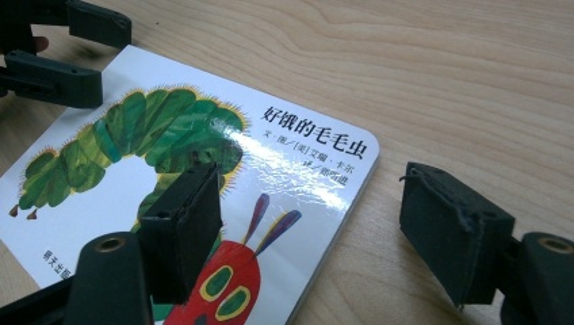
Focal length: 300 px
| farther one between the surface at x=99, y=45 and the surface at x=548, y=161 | surface at x=99, y=45 |
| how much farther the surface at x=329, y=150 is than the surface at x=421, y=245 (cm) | 4 |
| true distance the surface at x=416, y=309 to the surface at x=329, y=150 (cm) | 7 |
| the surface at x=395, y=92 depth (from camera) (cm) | 14 |
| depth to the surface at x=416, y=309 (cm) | 10 |
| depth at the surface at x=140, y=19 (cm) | 24 |
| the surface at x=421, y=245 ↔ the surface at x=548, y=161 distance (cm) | 7 |
